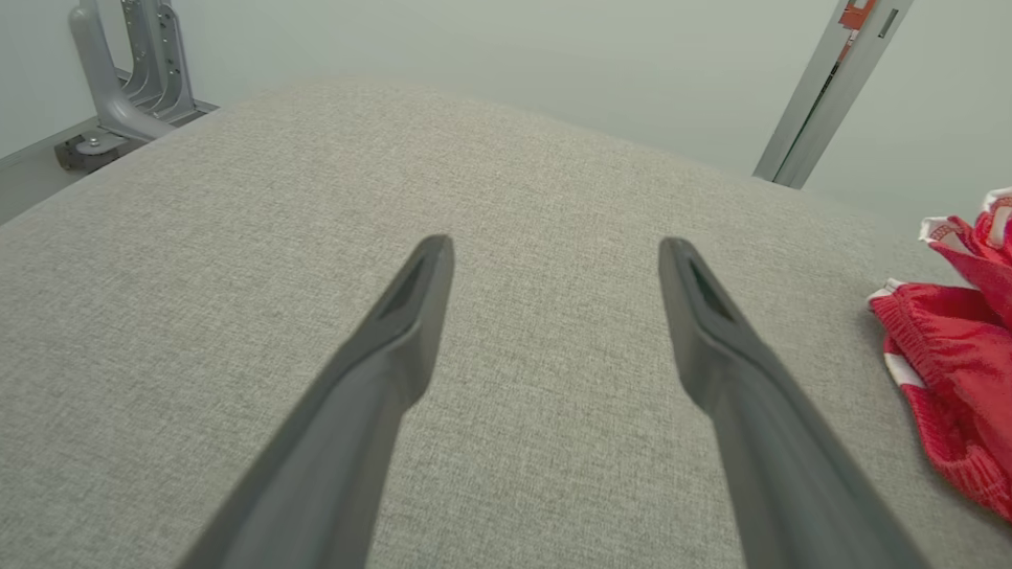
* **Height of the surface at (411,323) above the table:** 12.5 centimetres.
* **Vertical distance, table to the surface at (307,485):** 12.6 centimetres.
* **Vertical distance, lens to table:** 19.0 centimetres.
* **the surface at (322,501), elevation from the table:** 12.5 centimetres.
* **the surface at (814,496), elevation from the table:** 13.5 centimetres.
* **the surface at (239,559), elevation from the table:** 12.7 centimetres.
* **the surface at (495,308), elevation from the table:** 0.0 centimetres.
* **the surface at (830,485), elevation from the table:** 13.6 centimetres.
